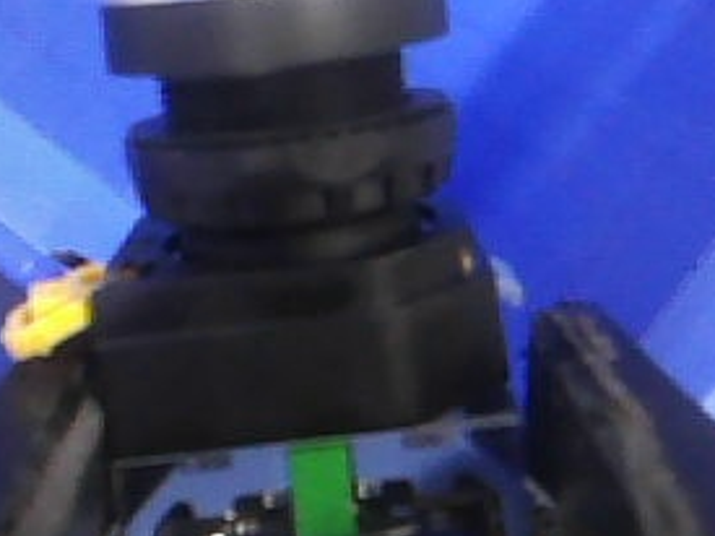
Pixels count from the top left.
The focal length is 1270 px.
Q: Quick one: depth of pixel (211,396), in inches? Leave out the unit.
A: 4.1
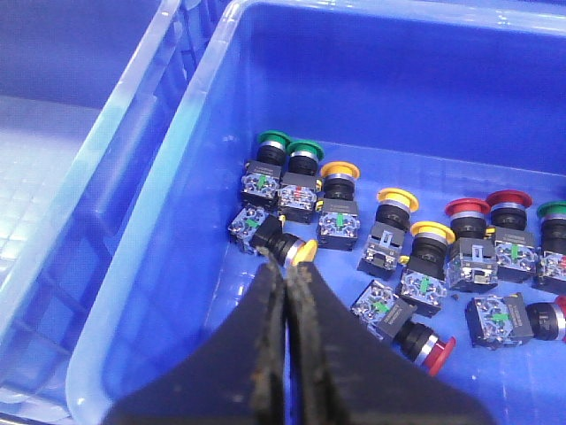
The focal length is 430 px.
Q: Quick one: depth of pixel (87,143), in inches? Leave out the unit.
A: 10.6
